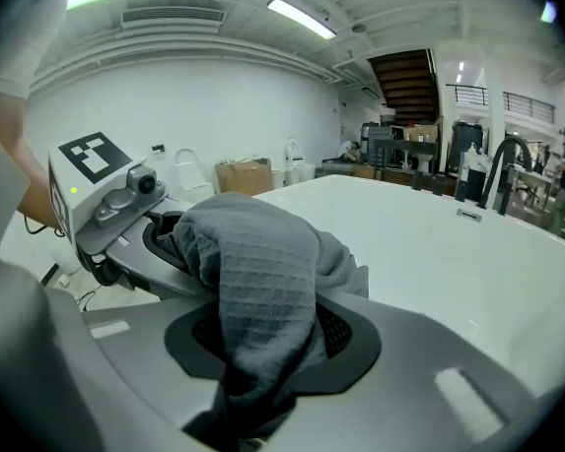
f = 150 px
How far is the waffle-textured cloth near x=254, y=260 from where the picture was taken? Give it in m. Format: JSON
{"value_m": 0.07}
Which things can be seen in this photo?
In view are a grey cloth, gripper jaws, a device with a black-and-white square tag, a large white surface, a black faucet, a cardboard box, a staircase and ceiling lights.
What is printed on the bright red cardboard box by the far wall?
The cardboard box by the far wall is brown, not bright red.
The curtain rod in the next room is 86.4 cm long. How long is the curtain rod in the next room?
The curtain rod in the next room is 86.4 cm long.
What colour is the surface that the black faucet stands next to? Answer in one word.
White
